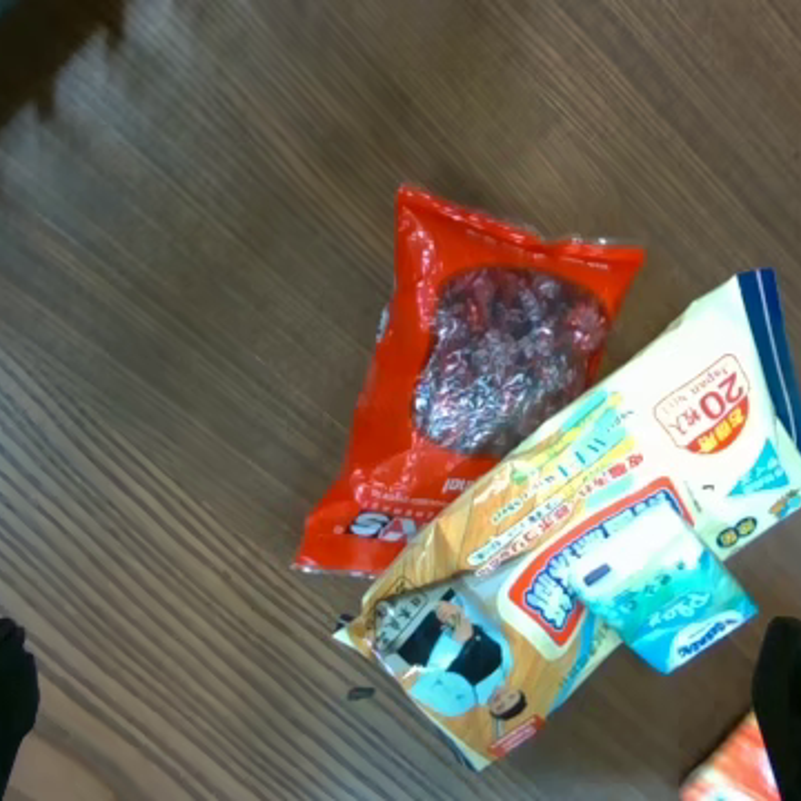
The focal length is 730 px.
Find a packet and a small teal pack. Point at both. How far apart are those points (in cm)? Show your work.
Packet: pixel (684, 441), depth: about 28.3 cm
Small teal pack: pixel (653, 581), depth: about 28.9 cm
Gap across the image: about 5.7 cm
Depth gap = 28.9 - 28.3 = 0.6 cm
Straight-line distance = sqrt(gap across the image^2 + depth gap^2) = sqrt(5.7^2 + 0.6^2) = 5.7 cm
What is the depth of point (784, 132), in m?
0.322
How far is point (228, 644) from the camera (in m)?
0.318
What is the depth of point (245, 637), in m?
0.319
